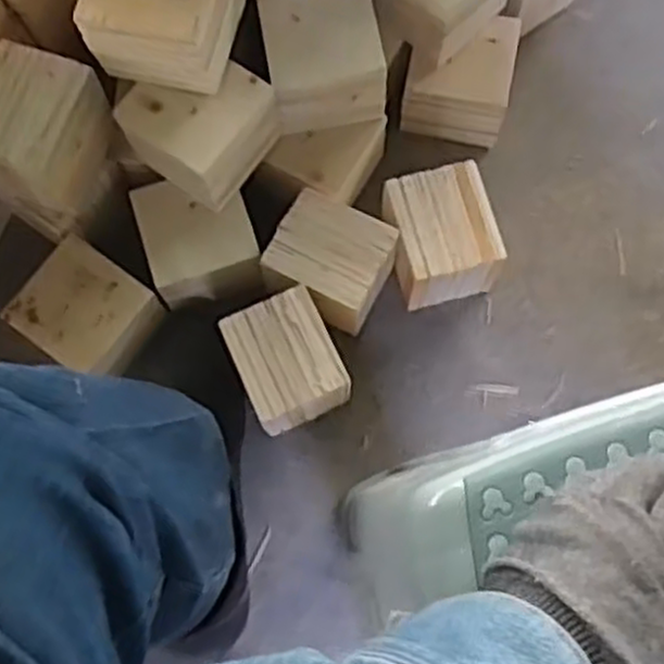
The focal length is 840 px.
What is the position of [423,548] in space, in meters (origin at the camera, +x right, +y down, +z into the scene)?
(0.050, 0.118, 0.461)

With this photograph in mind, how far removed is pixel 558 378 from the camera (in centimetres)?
77.2

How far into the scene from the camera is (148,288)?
0.74 meters

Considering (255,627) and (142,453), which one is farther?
(255,627)

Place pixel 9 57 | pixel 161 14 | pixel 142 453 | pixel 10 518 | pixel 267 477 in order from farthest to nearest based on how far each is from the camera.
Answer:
pixel 267 477 → pixel 9 57 → pixel 161 14 → pixel 142 453 → pixel 10 518

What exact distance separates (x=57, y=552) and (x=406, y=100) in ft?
1.96

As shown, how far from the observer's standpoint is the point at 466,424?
0.76 m

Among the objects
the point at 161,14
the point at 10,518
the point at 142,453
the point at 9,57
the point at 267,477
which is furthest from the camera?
the point at 267,477

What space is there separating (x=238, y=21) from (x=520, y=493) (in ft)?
1.51

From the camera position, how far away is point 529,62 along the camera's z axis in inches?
33.98

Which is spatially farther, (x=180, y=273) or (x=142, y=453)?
(x=180, y=273)

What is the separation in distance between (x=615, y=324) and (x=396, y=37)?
338 mm

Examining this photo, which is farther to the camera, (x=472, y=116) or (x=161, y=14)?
(x=472, y=116)

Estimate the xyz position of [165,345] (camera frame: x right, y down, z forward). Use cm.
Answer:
(-15.7, 1.2, 79.0)

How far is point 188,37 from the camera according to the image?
0.61 m

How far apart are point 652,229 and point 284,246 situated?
0.36 m

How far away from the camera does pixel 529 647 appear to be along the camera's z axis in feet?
1.11

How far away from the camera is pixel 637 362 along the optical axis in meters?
0.77

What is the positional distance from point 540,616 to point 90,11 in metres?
0.52

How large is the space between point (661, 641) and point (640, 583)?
24 mm

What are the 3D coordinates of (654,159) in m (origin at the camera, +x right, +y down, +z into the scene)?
(0.319, -0.171, 0.832)

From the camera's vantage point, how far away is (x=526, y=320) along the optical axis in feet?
2.58

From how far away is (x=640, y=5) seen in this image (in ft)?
2.90
